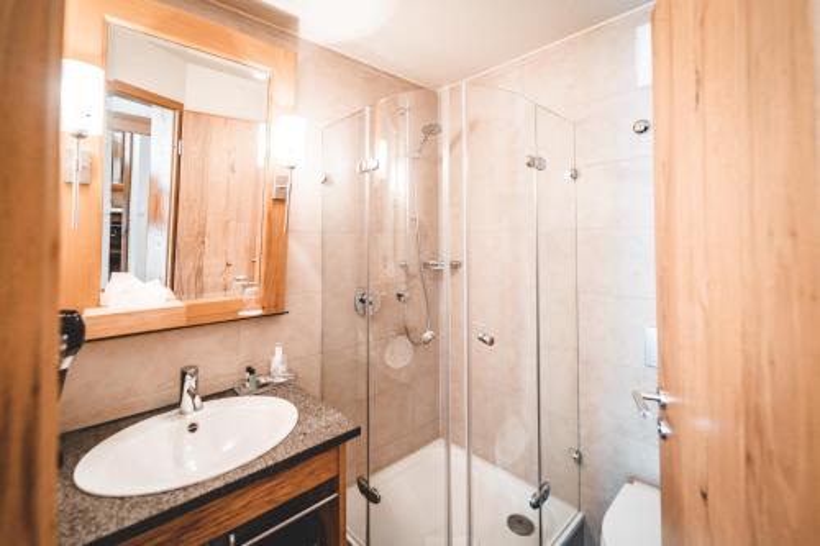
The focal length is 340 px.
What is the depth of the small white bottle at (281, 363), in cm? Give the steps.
Edges: (276, 343), (290, 379)
Physical size ≈ 16.7 cm
Apparent size = sqrt((290 - 276)^2 + (379 - 343)^2) = 39 px
Distance = focal length * physical size / apparent size = 340 * 16.7 / 39 = 145.6 cm
